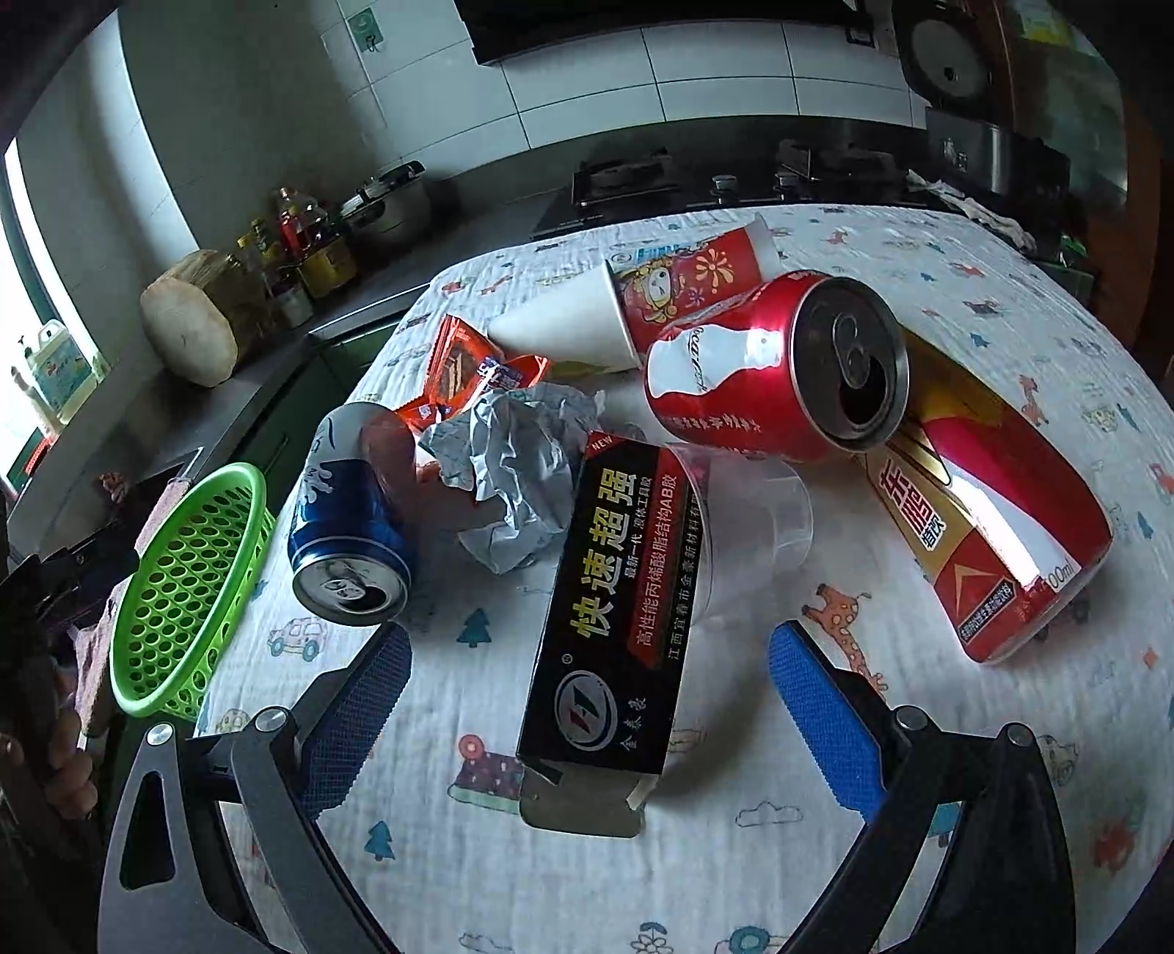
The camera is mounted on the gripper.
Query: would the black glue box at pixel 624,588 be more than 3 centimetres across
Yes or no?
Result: yes
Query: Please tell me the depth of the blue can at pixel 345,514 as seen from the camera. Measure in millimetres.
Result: about 171 millimetres
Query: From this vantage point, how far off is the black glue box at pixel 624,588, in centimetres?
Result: about 13.3 centimetres
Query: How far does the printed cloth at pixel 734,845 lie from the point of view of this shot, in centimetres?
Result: about 10.9 centimetres
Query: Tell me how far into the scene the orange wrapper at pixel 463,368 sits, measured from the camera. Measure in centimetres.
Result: about 24.5 centimetres
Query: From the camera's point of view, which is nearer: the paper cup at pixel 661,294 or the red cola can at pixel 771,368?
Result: the red cola can
